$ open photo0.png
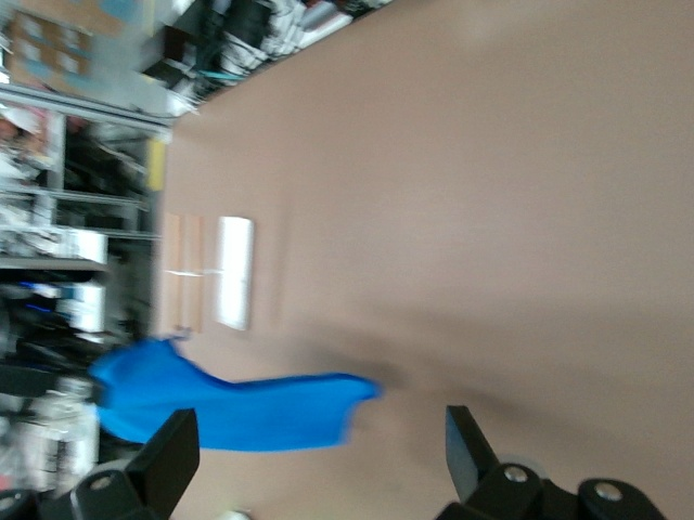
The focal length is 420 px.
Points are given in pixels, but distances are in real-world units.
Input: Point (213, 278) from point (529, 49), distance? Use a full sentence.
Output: The distance of point (213, 278) from point (529, 49) is about 32.6 inches.
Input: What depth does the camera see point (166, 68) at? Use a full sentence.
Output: The distance between the lens and point (166, 68) is 42.3 inches.
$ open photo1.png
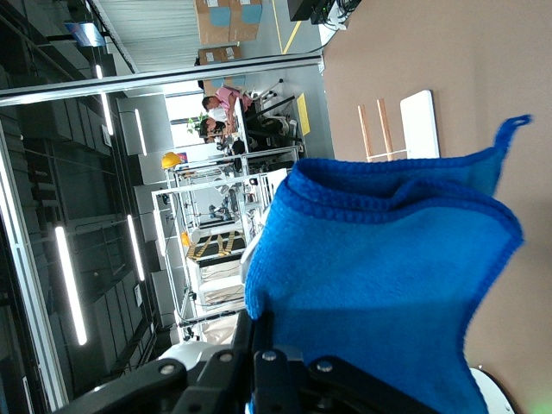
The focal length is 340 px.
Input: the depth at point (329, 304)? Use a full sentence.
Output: The distance between the lens and point (329, 304) is 6.0 inches.
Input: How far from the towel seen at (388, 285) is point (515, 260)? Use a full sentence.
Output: The distance separating point (515, 260) and the towel seen at (388, 285) is roughly 22.7 inches.
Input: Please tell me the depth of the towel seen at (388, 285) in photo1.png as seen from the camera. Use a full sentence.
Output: The towel seen at (388, 285) in photo1.png lies at roughly 5.9 inches from the camera.
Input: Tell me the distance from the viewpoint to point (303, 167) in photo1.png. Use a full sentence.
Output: The distance between the lens and point (303, 167) in photo1.png is 5.5 inches.
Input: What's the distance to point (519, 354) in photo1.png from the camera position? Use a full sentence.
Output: Point (519, 354) in photo1.png lies at roughly 24.3 inches from the camera.
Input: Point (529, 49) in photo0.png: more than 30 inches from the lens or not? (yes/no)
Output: No.
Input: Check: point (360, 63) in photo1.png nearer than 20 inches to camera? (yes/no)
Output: No.
